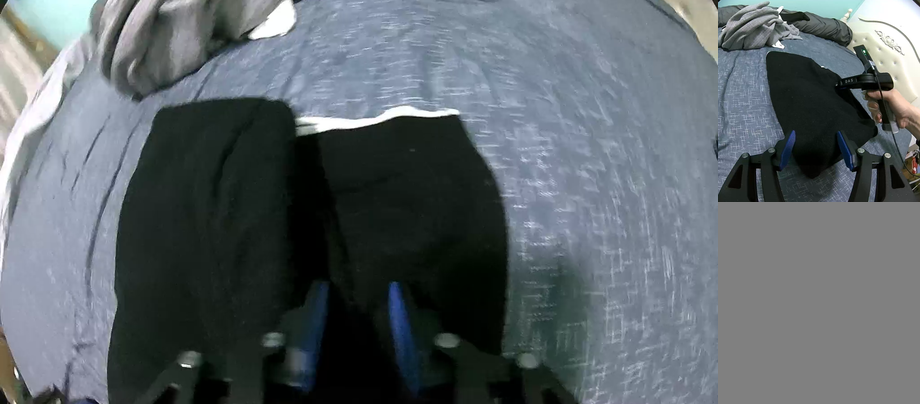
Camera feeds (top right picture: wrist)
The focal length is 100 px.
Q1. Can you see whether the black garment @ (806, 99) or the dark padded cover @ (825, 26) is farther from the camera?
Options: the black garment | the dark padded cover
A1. the dark padded cover

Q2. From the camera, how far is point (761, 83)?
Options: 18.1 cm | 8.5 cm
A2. 18.1 cm

